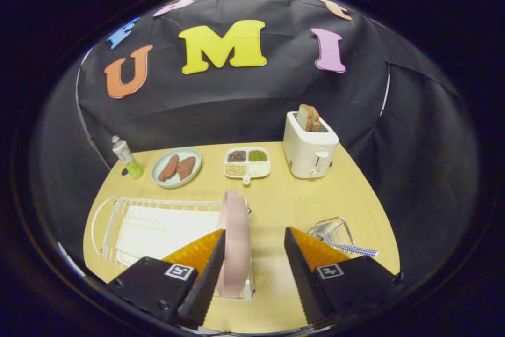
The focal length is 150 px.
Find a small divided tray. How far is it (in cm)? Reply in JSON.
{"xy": [253, 169], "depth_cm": 51.6}
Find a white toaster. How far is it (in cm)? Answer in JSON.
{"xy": [309, 146], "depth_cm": 38.7}
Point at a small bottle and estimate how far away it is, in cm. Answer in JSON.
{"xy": [137, 169], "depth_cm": 46.1}
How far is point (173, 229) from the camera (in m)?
0.334
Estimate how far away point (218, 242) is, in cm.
11.7
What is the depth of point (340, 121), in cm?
68.4
